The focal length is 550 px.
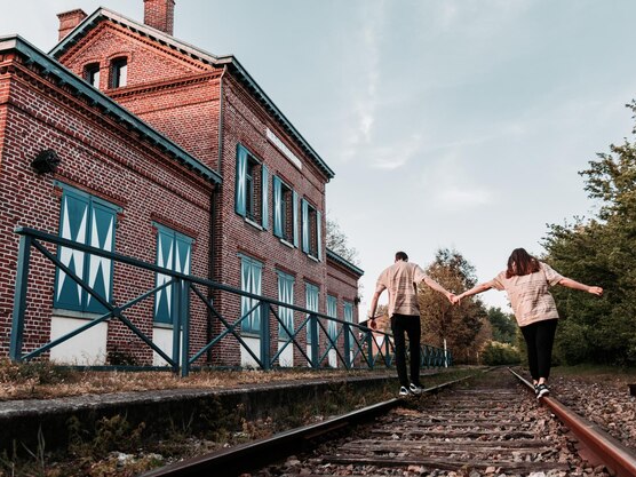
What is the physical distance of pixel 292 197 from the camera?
63.7 ft

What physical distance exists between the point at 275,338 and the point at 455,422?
11.1 metres

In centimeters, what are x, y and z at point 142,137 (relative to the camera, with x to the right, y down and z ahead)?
(-361, -207, 1121)

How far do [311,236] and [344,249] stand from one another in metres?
27.3

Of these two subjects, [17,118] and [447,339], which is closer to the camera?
[17,118]

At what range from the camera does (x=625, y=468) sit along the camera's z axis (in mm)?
2510

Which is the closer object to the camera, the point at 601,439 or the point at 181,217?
the point at 601,439

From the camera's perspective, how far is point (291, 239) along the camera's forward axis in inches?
741

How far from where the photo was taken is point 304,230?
66.3 ft

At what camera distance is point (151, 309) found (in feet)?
36.5

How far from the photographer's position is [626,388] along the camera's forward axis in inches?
412

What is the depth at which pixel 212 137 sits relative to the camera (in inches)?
567

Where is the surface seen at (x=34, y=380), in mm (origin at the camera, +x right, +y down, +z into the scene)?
(-2258, 1131, 4357)

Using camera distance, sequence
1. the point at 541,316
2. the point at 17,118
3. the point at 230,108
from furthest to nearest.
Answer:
the point at 230,108
the point at 17,118
the point at 541,316

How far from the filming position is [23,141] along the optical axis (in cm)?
843

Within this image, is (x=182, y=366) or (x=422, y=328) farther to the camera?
(x=422, y=328)

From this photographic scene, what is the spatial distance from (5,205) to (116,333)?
10.5ft

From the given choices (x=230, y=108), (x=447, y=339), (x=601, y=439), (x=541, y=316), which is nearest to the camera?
(x=601, y=439)

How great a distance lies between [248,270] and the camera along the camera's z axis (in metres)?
15.2

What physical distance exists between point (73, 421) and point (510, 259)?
5.05m

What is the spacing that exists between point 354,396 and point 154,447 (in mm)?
4208

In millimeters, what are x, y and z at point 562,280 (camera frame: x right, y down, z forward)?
(2757, 478, 6145)

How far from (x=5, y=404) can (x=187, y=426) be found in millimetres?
1387
